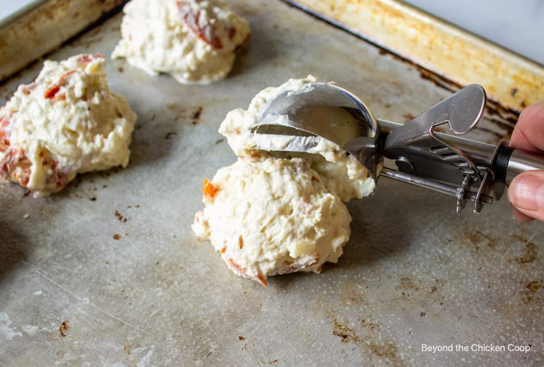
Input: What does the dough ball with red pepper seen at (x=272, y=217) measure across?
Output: 63 mm
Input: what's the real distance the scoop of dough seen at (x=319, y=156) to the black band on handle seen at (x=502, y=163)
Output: 80 mm
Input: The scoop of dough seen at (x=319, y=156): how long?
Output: 69 mm
